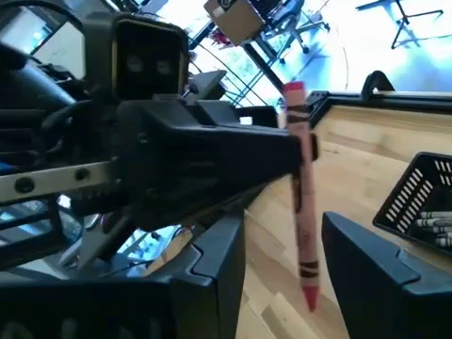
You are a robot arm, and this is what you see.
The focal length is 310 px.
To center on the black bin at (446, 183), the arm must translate right.
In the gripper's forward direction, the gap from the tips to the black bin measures ten inches.
